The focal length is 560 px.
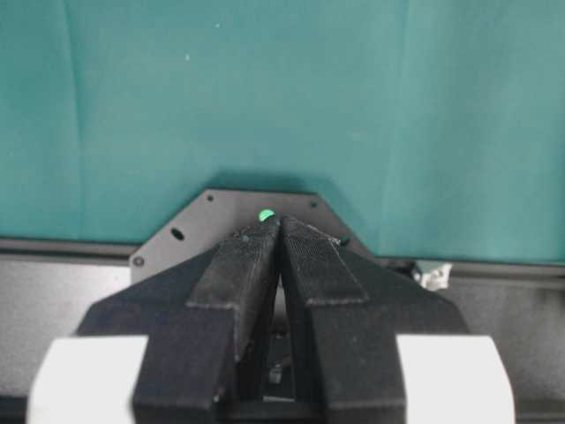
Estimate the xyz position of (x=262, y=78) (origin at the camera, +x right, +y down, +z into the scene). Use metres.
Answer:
(-0.005, -0.070, 0.299)

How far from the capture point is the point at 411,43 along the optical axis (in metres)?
0.295

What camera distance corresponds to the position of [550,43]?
296 mm

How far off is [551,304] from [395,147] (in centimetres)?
13.9

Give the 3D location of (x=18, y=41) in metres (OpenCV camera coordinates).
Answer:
(-0.132, -0.088, 0.292)

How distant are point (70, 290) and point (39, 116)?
103 millimetres

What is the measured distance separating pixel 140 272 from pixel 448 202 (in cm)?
17.8

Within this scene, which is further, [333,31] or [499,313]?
[499,313]

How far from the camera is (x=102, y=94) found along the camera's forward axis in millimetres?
300

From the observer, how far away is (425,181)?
0.317 m

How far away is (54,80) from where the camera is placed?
298 mm

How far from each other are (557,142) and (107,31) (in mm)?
251

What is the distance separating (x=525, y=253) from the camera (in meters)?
0.330

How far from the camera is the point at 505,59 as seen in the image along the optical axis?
298mm

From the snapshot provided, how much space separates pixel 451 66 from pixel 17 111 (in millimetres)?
234

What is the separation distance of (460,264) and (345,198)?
0.079 meters

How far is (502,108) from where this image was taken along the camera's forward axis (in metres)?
0.305

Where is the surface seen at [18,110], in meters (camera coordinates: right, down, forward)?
(-0.137, -0.053, 0.302)

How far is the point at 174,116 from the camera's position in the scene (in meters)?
0.304
